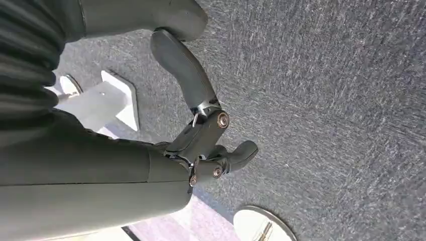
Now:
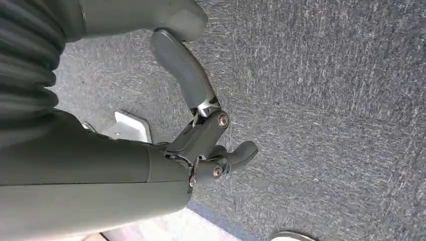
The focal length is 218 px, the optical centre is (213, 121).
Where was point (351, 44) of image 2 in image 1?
[342, 47]
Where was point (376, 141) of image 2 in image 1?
[344, 140]
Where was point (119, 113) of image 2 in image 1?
[106, 73]
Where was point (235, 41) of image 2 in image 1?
[233, 21]
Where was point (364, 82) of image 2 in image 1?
[346, 85]
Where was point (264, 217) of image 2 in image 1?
[235, 191]
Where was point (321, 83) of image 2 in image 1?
[308, 79]
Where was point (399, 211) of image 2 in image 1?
[350, 201]
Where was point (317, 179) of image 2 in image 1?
[287, 165]
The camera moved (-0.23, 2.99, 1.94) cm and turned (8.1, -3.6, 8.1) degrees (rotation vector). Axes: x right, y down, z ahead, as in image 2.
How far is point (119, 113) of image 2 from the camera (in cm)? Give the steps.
Same point in image 1: (106, 73)
Lens distortion: small
Without the rotation = (106, 73) rotated by (-8.1, 3.6, -8.1) degrees = (121, 119)
Shift in y = 119 - 113 = 6 px, too small to triangulate
Estimated depth ~ 127.6 cm
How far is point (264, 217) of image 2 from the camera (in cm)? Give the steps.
Same point in image 1: (235, 191)
Lens distortion: small
Without the rotation = (235, 191) rotated by (-8.1, 3.6, -8.1) degrees = (263, 223)
Shift in y = 223 - 217 = 6 px, too small to triangulate
Estimated depth ~ 94.3 cm
